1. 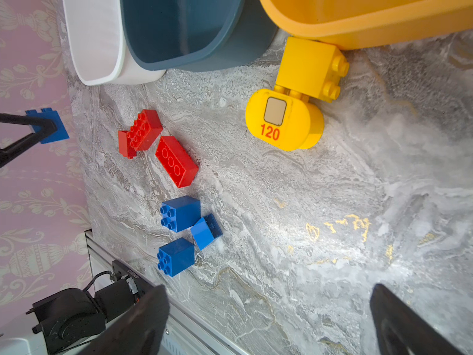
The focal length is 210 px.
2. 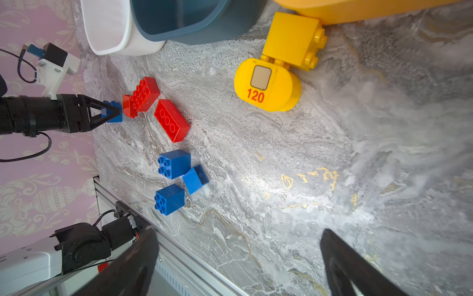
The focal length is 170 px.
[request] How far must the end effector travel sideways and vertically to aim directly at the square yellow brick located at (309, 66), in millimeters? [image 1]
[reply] Jog 32 millimetres right and 88 millimetres up.
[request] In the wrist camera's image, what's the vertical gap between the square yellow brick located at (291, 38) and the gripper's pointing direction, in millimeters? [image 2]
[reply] A correction of 98 millimetres up.
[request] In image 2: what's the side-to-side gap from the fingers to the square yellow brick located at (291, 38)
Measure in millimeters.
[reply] Roughly 46 millimetres right for the square yellow brick located at (291, 38).
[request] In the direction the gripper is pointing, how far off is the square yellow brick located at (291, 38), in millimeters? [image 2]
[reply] About 98 millimetres, forward only.
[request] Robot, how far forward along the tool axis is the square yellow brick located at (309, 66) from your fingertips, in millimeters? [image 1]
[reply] 103 millimetres or so.
